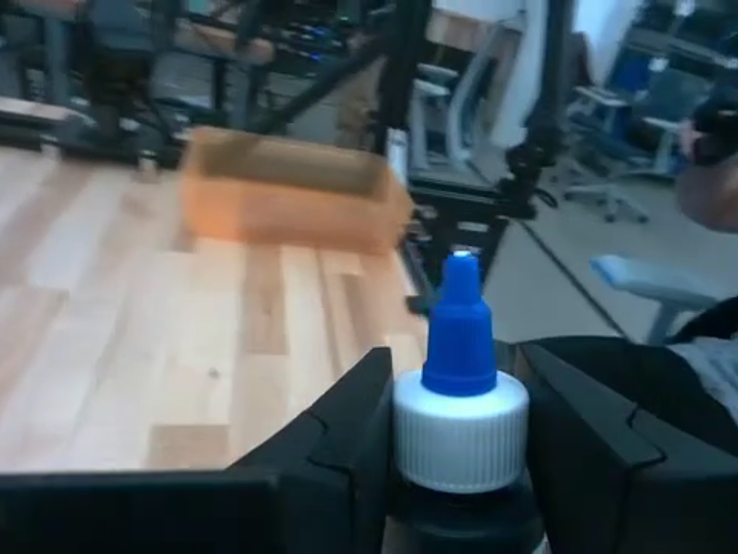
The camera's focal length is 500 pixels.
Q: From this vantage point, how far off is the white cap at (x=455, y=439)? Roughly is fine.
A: 8 centimetres
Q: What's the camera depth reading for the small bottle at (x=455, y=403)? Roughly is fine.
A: 9 centimetres
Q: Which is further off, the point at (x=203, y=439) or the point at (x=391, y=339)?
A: the point at (x=391, y=339)
